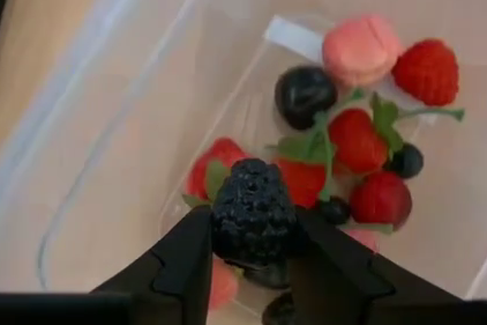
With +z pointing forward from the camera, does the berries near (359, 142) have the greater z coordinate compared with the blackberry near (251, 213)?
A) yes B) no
A
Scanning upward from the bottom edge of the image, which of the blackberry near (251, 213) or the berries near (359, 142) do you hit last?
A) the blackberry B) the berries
B
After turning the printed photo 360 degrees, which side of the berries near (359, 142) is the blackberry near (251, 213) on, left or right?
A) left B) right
A
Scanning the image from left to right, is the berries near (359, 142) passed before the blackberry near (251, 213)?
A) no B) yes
A
